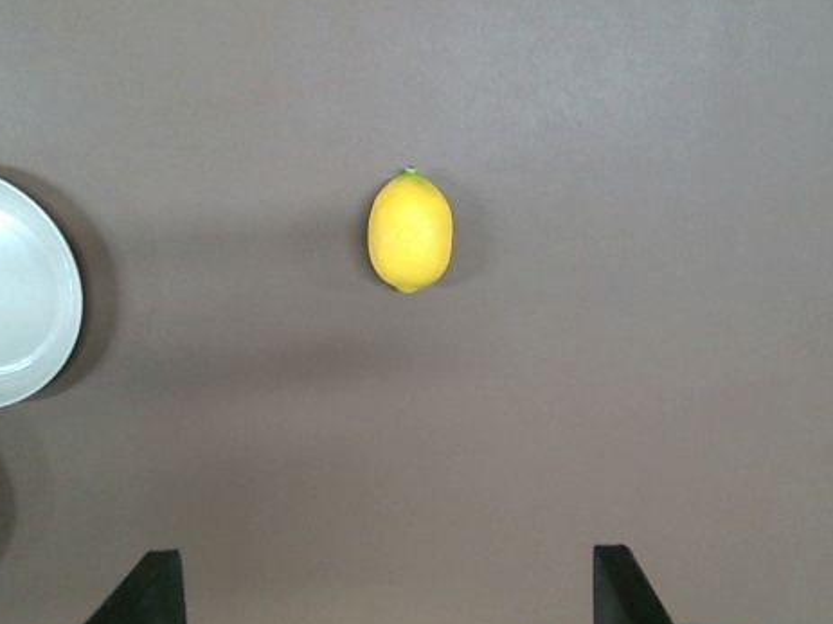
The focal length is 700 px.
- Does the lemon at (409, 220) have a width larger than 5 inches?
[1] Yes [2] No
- [2]
